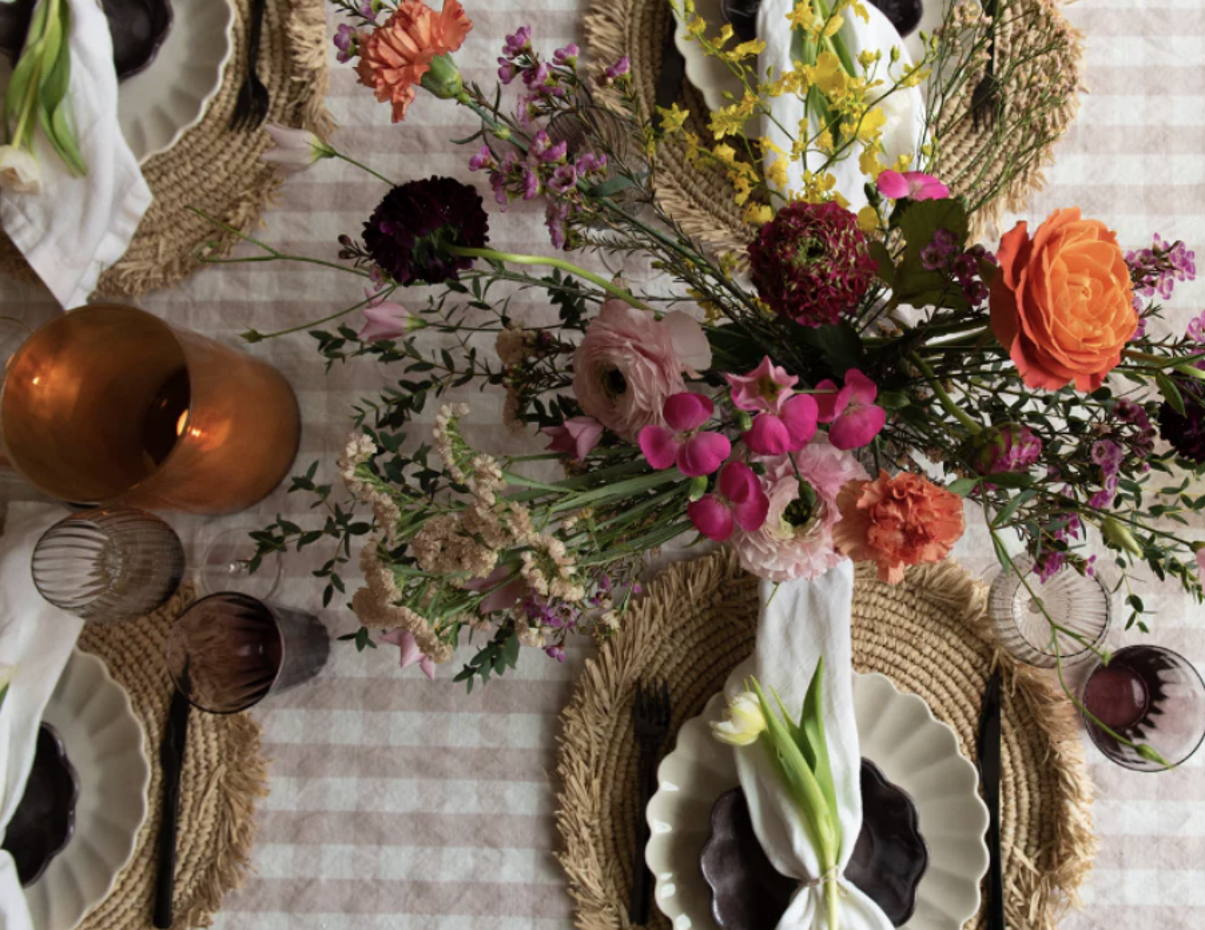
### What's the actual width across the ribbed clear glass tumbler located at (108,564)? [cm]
7.4

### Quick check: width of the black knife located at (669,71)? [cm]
1.7

